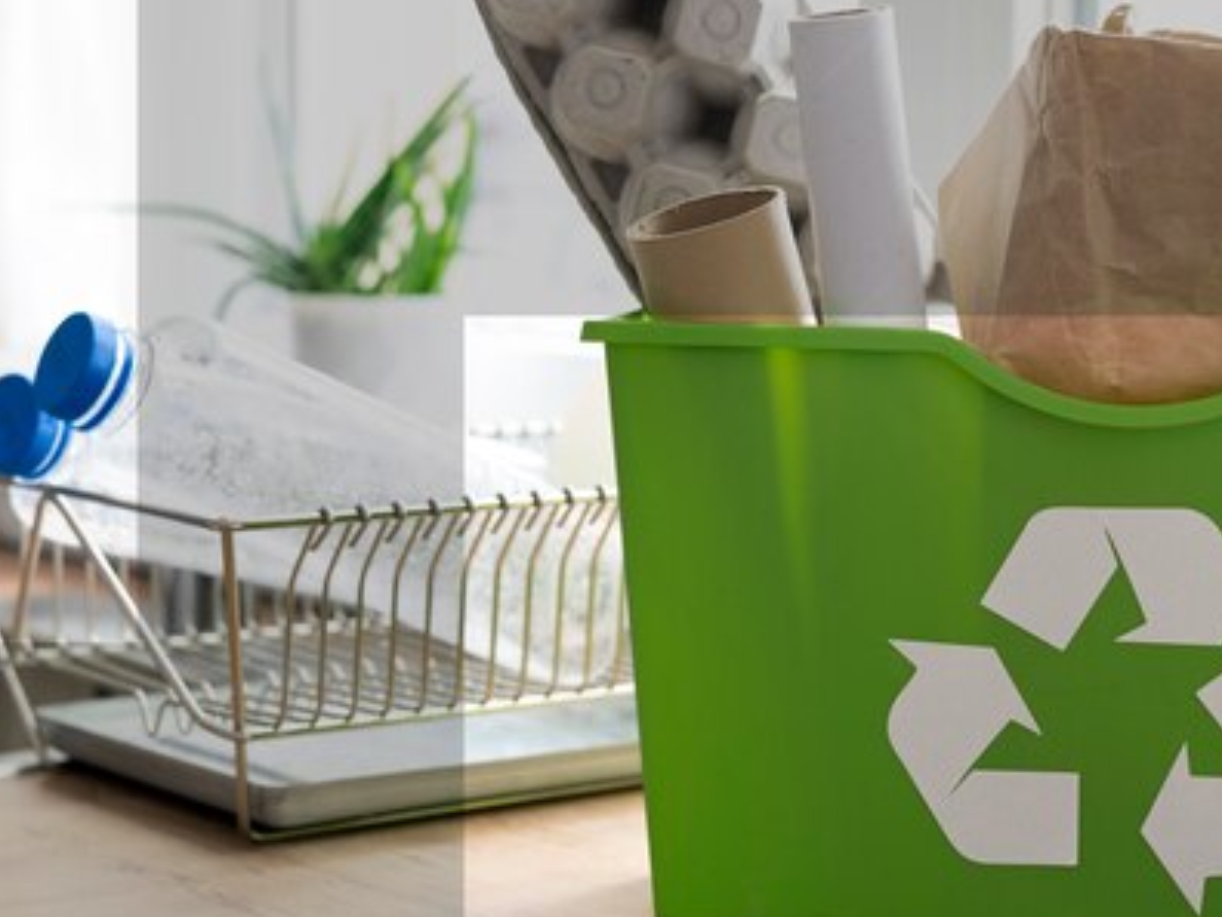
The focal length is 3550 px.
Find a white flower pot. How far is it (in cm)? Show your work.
Position in the image: (387, 350)
Endpoints: (291, 310), (461, 384)
Size in the image = √((461 − 291)² + (384 − 310)²) = 185 px
True size ≈ 8.9 cm
Depth = focal length × true size ÷ size in the image = 3550 × 8.9 ÷ 185 = 170.8 cm
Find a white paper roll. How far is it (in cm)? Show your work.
Position in the image: (859, 168)
Endpoints: (840, 13), (877, 322)
Size in the image = √((877 − 840)² + (322 − 13)²) = 311 px
True size ≈ 11.1 cm
Depth = focal length × true size ÷ size in the image = 3550 × 11.1 ÷ 311 = 126.7 cm
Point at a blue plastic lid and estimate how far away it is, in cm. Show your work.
Position in the image: (84, 372)
Endpoints: (66, 418), (103, 319)
Size in the image = √((103 − 66)² + (418 − 319)²) = 106 px
True size ≈ 4.3 cm
Depth = focal length × true size ÷ size in the image = 3550 × 4.3 ÷ 106 = 144.0 cm
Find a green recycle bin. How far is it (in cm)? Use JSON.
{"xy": [1124, 643], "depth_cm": 122.0}
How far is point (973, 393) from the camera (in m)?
1.23
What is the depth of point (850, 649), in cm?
124.0
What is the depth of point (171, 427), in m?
1.51
